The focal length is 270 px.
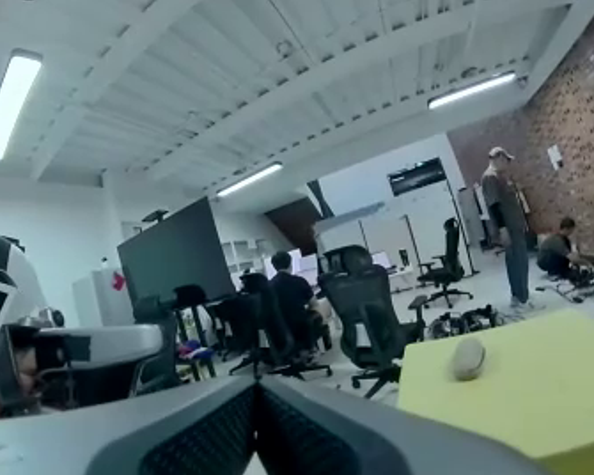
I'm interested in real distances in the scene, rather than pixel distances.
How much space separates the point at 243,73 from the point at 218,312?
247.0cm

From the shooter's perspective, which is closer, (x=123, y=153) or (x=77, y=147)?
(x=77, y=147)

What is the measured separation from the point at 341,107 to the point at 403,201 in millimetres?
2298

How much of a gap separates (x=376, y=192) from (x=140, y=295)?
4.694 m

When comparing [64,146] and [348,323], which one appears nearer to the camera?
[348,323]

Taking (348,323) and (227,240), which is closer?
(348,323)

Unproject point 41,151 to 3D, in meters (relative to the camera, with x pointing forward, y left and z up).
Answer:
(1.902, 2.521, 0.893)

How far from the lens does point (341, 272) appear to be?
5.454 ft

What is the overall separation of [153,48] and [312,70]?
1.491 meters

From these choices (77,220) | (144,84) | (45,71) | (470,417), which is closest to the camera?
(470,417)

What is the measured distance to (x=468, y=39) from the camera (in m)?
2.175

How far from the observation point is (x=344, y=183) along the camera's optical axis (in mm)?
5643

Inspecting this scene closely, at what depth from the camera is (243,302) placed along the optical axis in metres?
2.656

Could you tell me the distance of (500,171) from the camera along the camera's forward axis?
94.81 inches

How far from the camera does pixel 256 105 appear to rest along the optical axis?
8.750ft

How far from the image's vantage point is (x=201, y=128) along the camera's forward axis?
289.7 centimetres

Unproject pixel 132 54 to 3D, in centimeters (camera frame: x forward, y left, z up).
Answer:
(136.2, 105.5, 123.5)

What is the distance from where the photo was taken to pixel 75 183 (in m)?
2.584

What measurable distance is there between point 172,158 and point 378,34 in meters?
2.750

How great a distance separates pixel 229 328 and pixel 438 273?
9.013 ft

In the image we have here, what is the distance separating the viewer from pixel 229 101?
258.4 cm

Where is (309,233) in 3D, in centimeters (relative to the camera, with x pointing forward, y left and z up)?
(507.6, -23.8, 8.5)

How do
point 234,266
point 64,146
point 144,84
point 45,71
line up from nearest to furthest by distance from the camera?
point 45,71 → point 144,84 → point 64,146 → point 234,266
